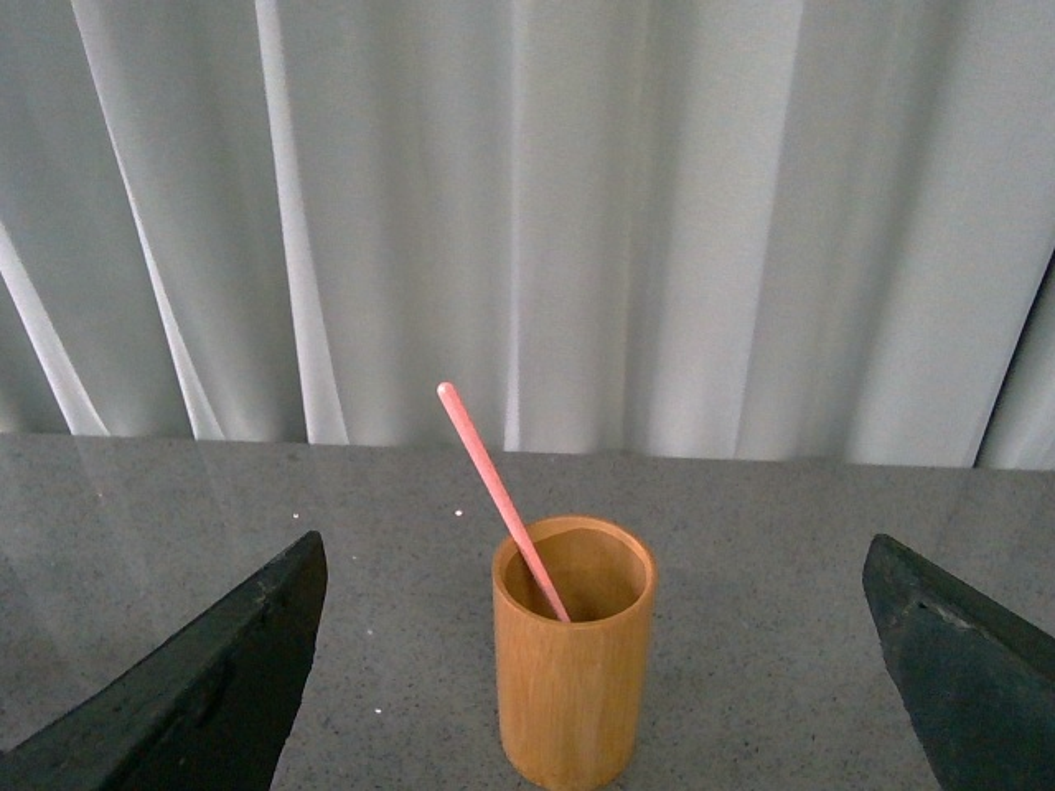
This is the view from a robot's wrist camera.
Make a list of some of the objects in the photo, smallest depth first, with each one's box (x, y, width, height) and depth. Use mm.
orange cup: [491, 516, 167, 275]; 313 mm
pink straw: [437, 382, 133, 241]; 324 mm
white curtain: [0, 0, 1055, 466]; 525 mm

